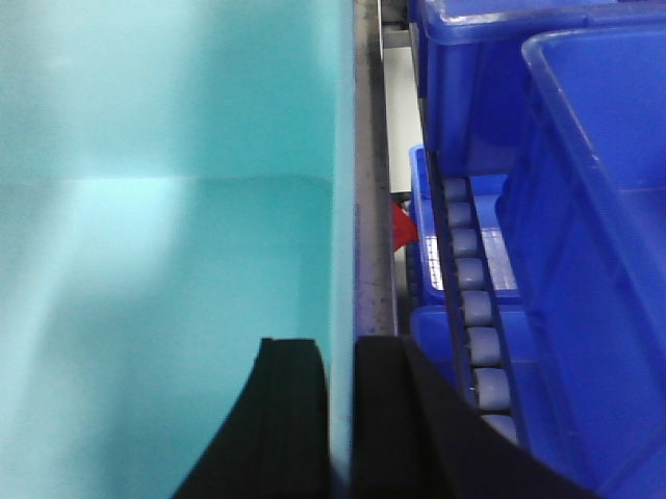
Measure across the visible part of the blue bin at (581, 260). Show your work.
Physical size ≈ 30.0 cm
Edges: (581, 30), (581, 468)
Size in pixels = 468 - 30 = 438 px
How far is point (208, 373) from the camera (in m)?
0.22
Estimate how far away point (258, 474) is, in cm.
7.6
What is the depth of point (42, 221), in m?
0.23
